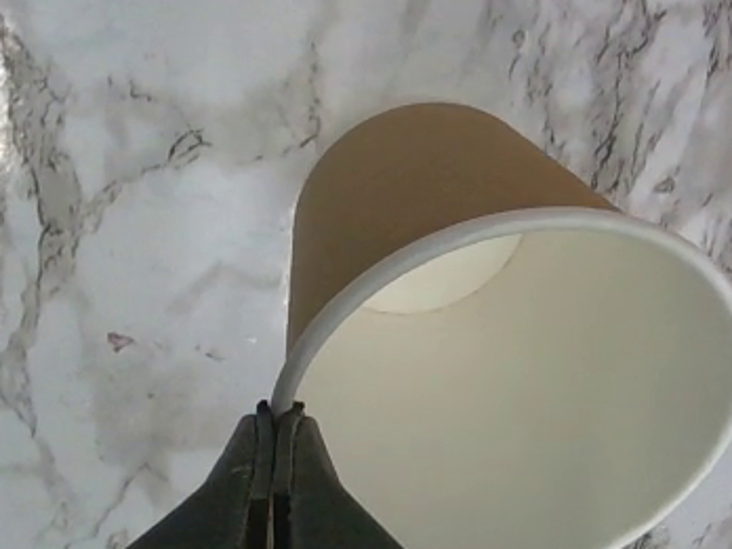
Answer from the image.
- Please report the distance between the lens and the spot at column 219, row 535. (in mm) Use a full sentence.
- The z-distance from the camera to the spot at column 219, row 535 is 89mm.
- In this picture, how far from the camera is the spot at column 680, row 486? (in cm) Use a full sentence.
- The spot at column 680, row 486 is at a depth of 16.3cm.
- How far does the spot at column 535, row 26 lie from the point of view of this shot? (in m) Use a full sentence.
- The spot at column 535, row 26 has a depth from the camera of 0.248m.
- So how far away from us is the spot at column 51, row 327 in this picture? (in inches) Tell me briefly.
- The spot at column 51, row 327 sits 10.3in from the camera.
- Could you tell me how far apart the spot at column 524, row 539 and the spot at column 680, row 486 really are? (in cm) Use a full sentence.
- In the real scene, the spot at column 524, row 539 and the spot at column 680, row 486 are separated by 3.3cm, point to point.
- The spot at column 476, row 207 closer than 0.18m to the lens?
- yes
